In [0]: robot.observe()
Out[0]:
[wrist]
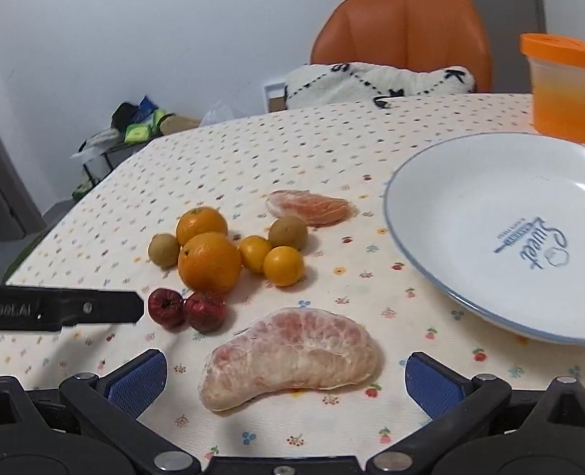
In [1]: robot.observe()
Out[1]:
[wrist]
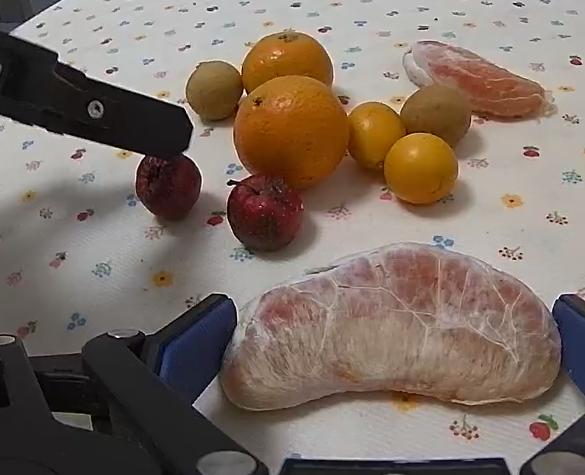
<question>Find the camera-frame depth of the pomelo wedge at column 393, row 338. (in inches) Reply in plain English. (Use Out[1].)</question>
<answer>The pomelo wedge at column 393, row 338 sits about 5.7 inches away.</answer>
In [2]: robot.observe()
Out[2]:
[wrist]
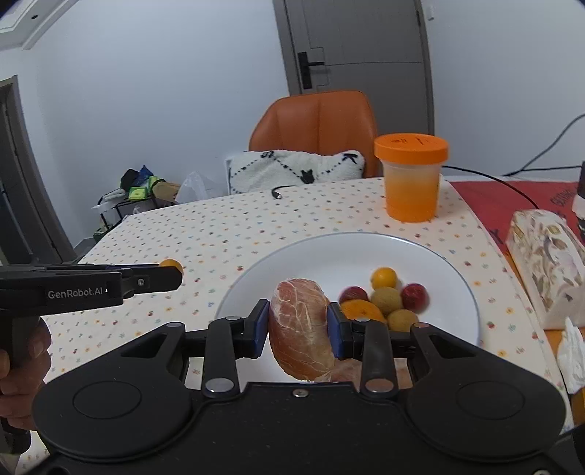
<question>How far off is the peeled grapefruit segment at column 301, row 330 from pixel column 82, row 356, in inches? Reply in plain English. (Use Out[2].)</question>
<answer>I get 11.6 inches.</answer>
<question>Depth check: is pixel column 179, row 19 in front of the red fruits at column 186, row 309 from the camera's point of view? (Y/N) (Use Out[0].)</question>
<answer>N</answer>
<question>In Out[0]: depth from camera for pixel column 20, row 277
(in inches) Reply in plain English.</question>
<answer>Roughly 13.4 inches from the viewpoint.</answer>
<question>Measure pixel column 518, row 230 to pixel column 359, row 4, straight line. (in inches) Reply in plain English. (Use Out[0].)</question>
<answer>It comes to 35.4 inches.</answer>
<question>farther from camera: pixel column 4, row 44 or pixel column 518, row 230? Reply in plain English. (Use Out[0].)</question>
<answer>Pixel column 4, row 44 is further away.</answer>
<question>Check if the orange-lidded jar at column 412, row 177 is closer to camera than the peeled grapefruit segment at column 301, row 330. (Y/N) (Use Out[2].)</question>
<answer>N</answer>
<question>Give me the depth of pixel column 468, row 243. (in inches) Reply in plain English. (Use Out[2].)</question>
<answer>Maybe 11.3 inches.</answer>
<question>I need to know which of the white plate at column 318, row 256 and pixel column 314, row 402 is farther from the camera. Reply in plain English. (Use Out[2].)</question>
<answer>The more distant is the white plate at column 318, row 256.</answer>
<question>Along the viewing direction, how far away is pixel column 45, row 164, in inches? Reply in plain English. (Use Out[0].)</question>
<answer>I'd estimate 89.7 inches.</answer>
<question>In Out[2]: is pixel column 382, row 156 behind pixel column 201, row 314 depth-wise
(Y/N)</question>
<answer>Y</answer>
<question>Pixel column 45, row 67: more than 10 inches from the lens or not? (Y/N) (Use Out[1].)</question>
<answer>N</answer>
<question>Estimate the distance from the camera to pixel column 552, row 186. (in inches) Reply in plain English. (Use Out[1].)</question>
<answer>Estimated at 7.7 inches.</answer>
